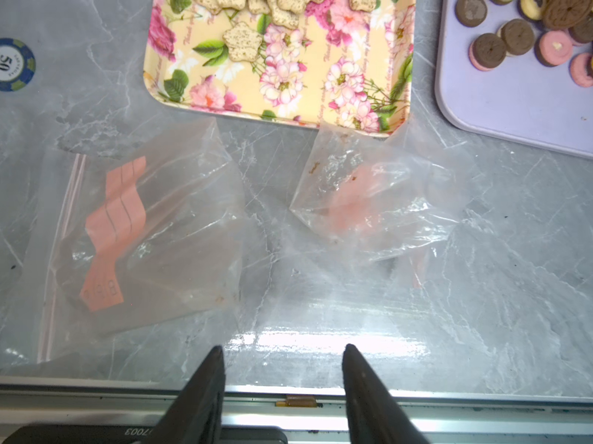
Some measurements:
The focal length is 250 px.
the spot at (x=305, y=110) depth (from camera) (cm): 20.9
the spot at (x=176, y=416) camera depth (cm): 6.3
deeper object, the spot at (x=191, y=247) vs the spot at (x=476, y=110): spot at (x=476, y=110)
depth reading for the spot at (x=46, y=326) (cm): 17.6
